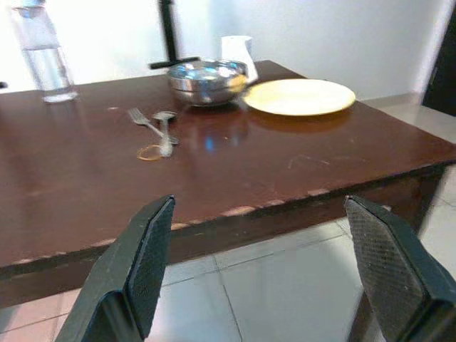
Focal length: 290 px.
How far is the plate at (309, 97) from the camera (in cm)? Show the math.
Real size ~ 21.0 cm
Edge pixels: (243, 97), (355, 97)
Apparent size = 355 - 243 = 112 px
Distance from the camera = focal length * real size / apparent size = 290 * 21.0 / 112 = 54.4 cm
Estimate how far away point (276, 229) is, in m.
0.316
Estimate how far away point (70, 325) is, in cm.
6.2
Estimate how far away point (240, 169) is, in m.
0.366
